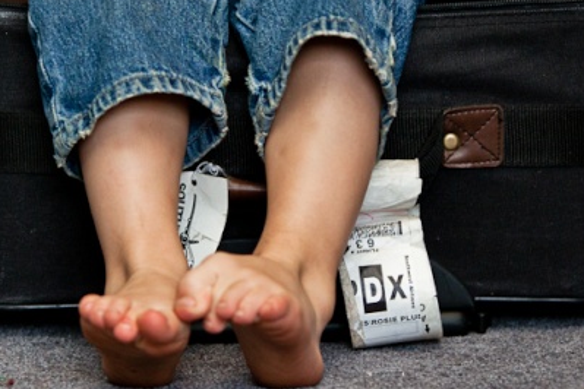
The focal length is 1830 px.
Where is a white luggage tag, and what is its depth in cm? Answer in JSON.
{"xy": [390, 263], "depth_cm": 108.9}
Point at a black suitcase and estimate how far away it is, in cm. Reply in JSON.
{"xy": [464, 76], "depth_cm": 109.7}
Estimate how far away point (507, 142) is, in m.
1.102
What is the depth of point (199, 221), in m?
1.096
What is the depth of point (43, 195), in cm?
110.7
